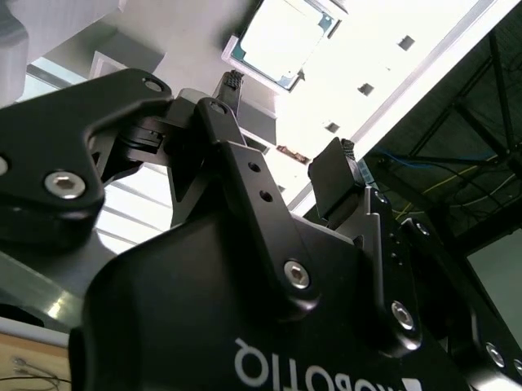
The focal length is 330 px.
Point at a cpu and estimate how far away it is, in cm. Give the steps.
Pixel: (280, 41)
Edges: (253, 17), (311, 54)
Apparent size = √((311 − 253)² + (54 − 17)²) = 69 px
True size ≈ 4.4 cm
Distance from the camera = focal length × true size / apparent size = 330 × 4.4 / 69 = 21.0 cm
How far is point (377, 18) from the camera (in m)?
0.215
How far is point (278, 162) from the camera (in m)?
0.298
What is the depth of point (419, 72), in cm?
23.8
